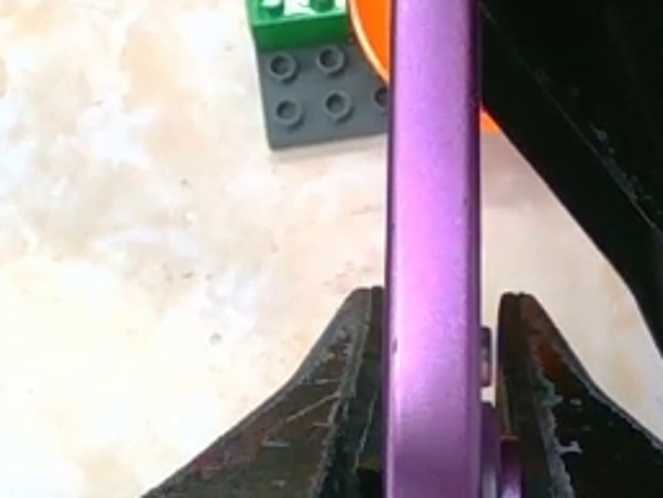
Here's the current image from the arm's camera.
the point at 3,114 camera depth (cm):
38.3
the point at 566,243 range from camera (cm):
36.2
measured depth of the point at 372,32 (cm):
35.2
farthest of the point at 140,158 and the point at 243,476:
point at 140,158
